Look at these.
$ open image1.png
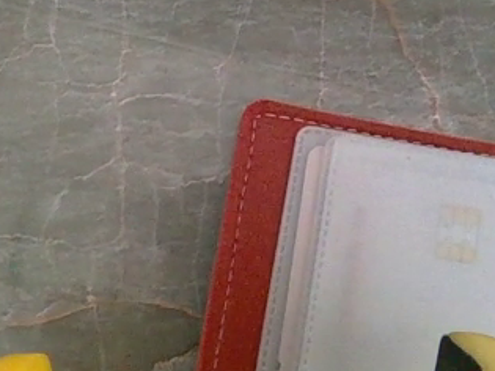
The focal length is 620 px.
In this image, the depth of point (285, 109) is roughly 13.7 centimetres.
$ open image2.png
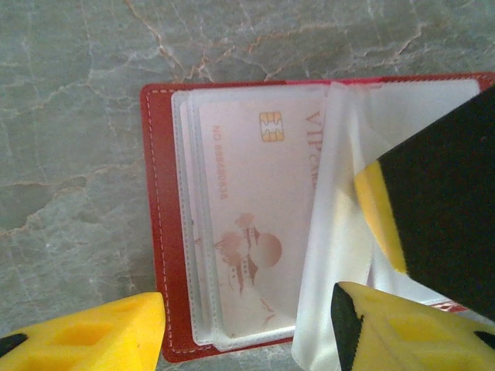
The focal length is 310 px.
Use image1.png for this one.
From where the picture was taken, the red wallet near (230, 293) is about 13.1 centimetres away.
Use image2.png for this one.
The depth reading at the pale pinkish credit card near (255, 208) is 11.3 centimetres.
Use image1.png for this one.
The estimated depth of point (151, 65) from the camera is 13.7 centimetres.
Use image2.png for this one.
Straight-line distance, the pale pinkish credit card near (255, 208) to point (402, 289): 7.0 centimetres.
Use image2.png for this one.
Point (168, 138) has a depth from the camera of 11.5 centimetres.
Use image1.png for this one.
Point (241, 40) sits 13.9 centimetres from the camera.
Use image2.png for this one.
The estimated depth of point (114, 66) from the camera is 11.9 centimetres.
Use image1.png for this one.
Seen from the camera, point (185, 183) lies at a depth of 13.6 centimetres.
